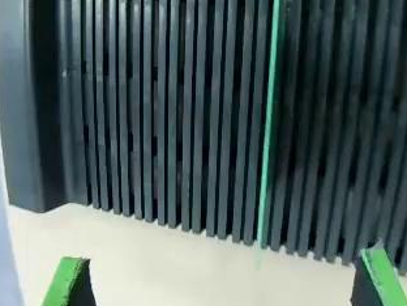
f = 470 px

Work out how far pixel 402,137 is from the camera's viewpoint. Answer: Somewhere near 0.215 m.
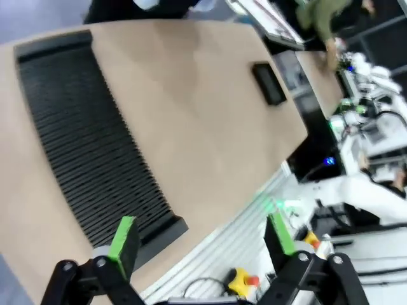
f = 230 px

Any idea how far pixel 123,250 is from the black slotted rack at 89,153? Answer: Roughly 0.333 m.
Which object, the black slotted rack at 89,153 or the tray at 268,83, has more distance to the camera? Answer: the tray
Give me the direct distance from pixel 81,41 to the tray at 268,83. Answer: Approximately 0.729 m.
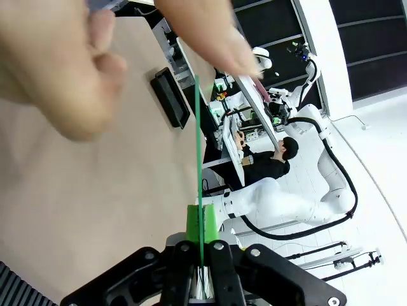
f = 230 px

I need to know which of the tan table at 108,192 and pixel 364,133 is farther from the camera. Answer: pixel 364,133
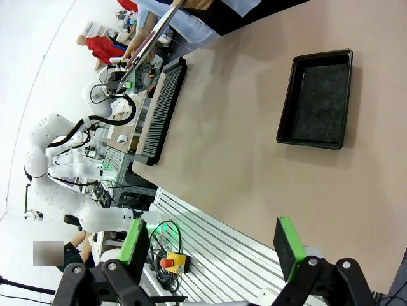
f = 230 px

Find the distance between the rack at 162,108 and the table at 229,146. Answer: They're about 0.505 m apart.
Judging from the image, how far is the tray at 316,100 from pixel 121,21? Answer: 5.173 m
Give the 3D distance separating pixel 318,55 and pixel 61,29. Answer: 5.088 m
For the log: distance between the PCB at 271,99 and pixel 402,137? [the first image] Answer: The distance is about 0.067 m.
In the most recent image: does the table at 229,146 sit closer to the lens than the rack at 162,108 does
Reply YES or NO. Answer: YES
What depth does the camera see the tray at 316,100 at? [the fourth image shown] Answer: Looks like 0.386 m.
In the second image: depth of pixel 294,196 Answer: About 0.993 m.
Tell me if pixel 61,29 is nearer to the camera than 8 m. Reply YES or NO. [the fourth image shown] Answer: YES
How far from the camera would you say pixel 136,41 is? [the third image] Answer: Looks like 0.629 m.
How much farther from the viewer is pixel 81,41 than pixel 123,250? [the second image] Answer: Roughly 0.290 m farther from the camera.
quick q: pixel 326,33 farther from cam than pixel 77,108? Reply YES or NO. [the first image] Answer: NO
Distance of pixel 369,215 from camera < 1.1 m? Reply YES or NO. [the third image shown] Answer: NO
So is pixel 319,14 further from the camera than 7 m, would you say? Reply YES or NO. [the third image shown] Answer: NO
